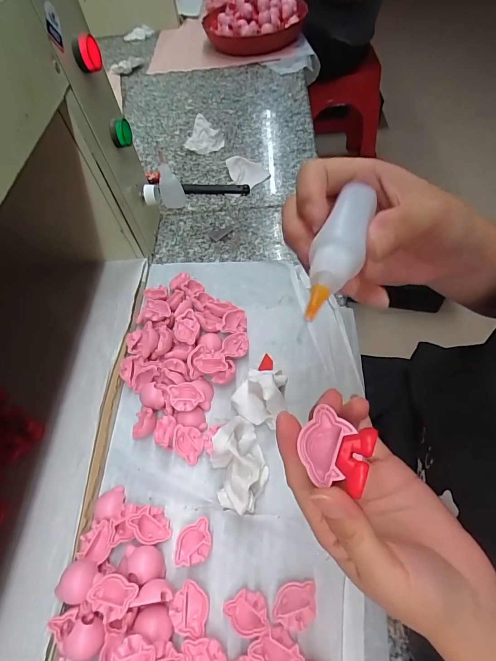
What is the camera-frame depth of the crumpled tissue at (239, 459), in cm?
30.9
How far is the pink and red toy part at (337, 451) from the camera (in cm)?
16.5
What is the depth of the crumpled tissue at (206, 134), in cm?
62.7
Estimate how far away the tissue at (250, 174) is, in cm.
56.3
